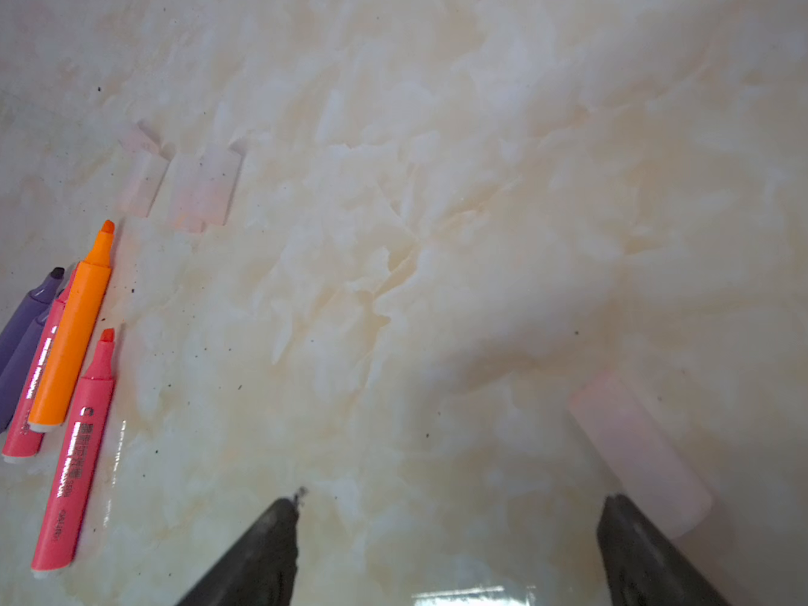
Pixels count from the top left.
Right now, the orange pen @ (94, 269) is 10.5 in from the gripper tips.
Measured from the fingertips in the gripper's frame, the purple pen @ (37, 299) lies 10.7 in to the left, 1.6 in down and 7.2 in forward.
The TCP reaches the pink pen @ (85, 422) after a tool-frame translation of 7.6 in to the left, 2.8 in down and 4.2 in forward.
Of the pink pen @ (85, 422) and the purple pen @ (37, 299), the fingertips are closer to the pink pen.
